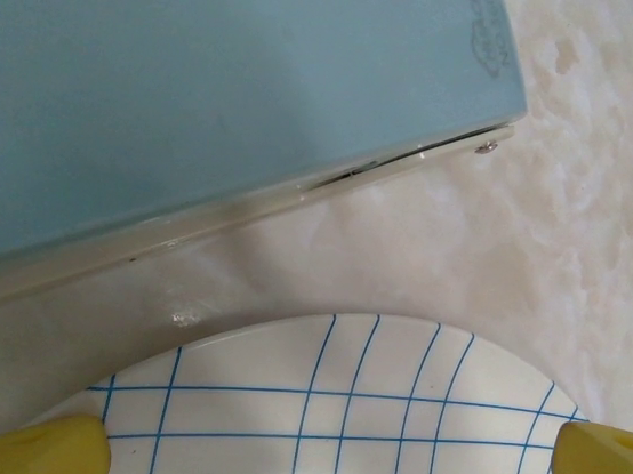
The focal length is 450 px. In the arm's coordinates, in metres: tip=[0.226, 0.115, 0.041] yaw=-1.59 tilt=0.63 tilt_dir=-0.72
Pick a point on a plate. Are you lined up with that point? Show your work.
Plate: pixel (335, 434)
Spot straight below the gripper: (282, 405)
Gap right in the image ≈ 0.016 m
Gap up in the image ≈ -0.011 m
Image right, in the arm's axes = (cos(yaw), sin(yaw)) = (cos(-1.59), sin(-1.59)) = (-0.019, -1.000)
Image up, in the arm's axes = (-sin(yaw), cos(yaw)) = (1.000, -0.019)
Move = gap right × image right + gap up × image up = 0.016 × (-0.019, -1.000) + (-0.011) × (1.000, -0.019) = (-0.011, -0.016) m
Target = tip + move = (0.226, 0.115) + (-0.011, -0.016) = (0.215, 0.099) m
Length of the move = √((-0.011)² + (-0.016)²) = 0.019 m
Lined up (within 0.02 m)? 0.019 < 0.02, so yes
